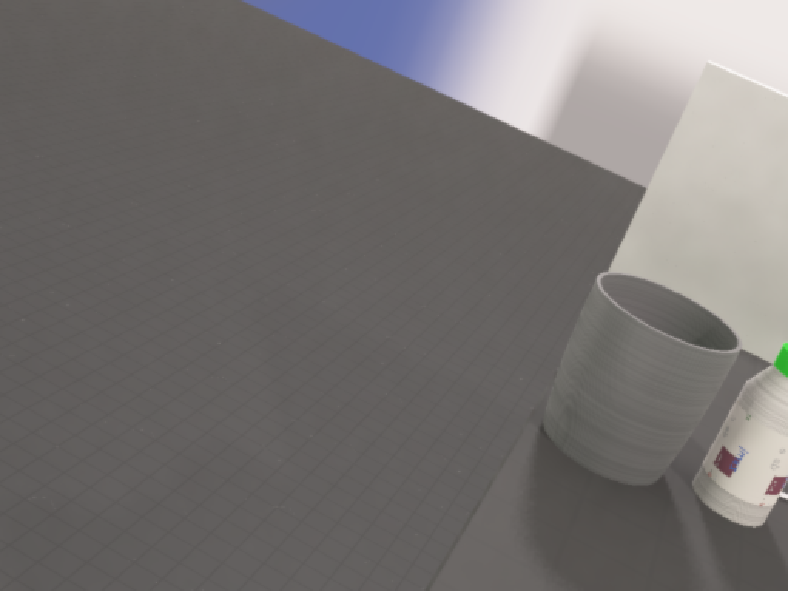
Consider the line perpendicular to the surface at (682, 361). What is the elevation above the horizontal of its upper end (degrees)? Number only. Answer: 0
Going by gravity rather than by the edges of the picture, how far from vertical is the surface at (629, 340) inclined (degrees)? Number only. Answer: 1
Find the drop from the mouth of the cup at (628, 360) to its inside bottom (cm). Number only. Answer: 9.3
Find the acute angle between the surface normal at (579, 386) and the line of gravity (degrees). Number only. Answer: 85
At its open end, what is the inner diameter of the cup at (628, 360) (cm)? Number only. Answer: 8.7
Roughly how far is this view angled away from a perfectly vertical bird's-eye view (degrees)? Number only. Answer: 69
